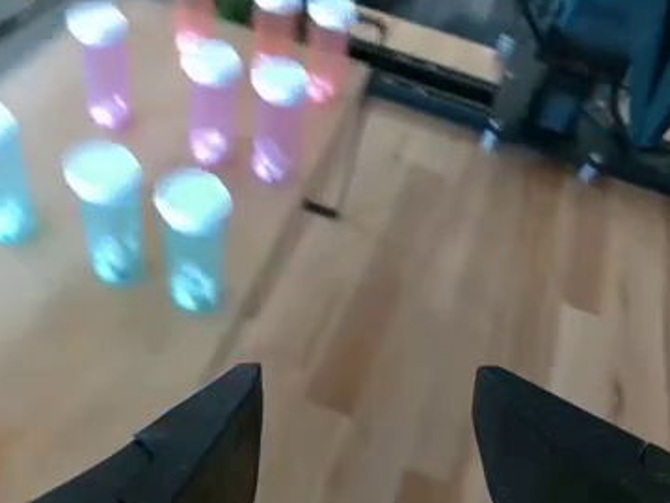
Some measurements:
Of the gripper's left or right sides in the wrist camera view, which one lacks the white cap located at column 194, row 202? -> right
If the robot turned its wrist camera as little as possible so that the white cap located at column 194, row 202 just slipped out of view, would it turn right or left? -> right
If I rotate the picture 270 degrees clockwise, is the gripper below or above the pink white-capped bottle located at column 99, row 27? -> above
